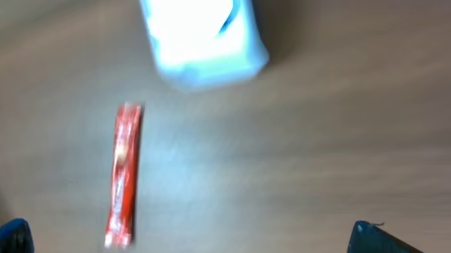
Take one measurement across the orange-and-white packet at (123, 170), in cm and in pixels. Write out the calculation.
Actual span ≈ 16.6 cm
Edges: (118, 246), (128, 103)
Apparent span = √((128 - 118)² + (246 - 103)²) = 143 px
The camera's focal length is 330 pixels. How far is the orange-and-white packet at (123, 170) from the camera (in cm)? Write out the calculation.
Depth = focal length · actual span / apparent span = 330 · 16.6 / 143 = 38.3 cm
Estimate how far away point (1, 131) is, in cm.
51.3
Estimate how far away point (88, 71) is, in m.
0.437
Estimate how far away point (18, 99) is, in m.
0.502
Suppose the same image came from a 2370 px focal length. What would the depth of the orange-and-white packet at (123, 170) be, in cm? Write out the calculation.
Depth = focal length · actual span / apparent span = 2370 · 16.6 / 143 = 275.1 cm
